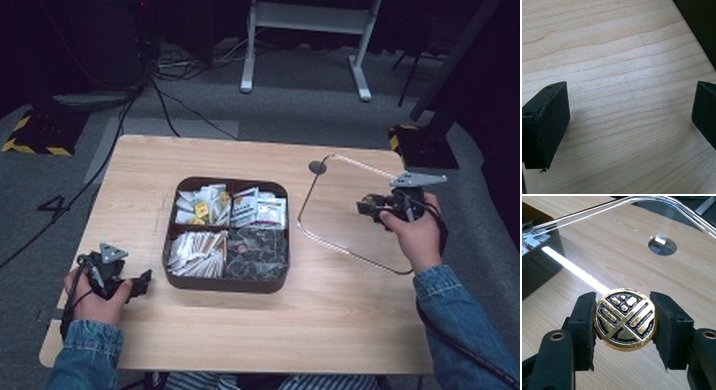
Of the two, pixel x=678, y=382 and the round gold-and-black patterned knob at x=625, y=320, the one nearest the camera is the round gold-and-black patterned knob at x=625, y=320.
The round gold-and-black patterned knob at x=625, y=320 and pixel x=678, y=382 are 14.7 cm apart.
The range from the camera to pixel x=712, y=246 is 32.3 cm.
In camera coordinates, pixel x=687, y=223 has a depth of 36.4 cm.
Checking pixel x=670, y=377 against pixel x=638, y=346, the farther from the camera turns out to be pixel x=670, y=377.
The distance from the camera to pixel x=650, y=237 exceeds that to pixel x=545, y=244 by 10.4 cm.
